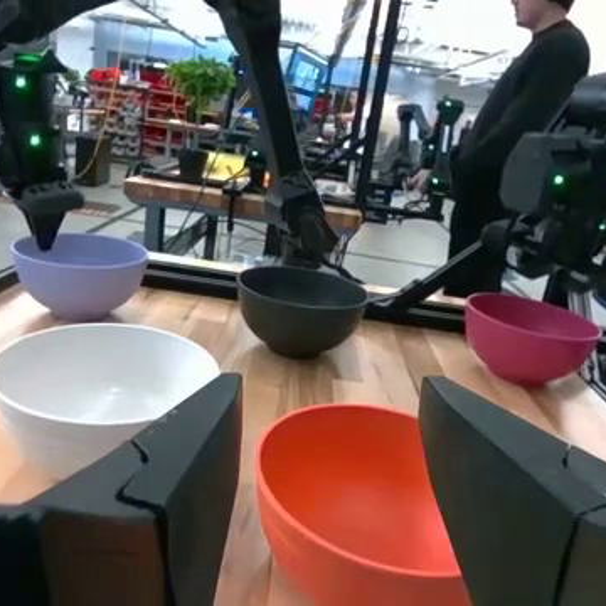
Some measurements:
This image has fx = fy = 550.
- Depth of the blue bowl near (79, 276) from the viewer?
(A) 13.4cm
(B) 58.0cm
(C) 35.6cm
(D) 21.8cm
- B
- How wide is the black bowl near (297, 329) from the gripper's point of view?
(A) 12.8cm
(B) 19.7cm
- A
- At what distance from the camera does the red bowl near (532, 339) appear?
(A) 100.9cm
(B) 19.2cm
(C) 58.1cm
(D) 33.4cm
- C
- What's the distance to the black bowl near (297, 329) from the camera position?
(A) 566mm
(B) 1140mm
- A
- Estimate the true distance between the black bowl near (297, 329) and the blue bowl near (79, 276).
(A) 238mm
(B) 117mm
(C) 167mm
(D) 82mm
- A
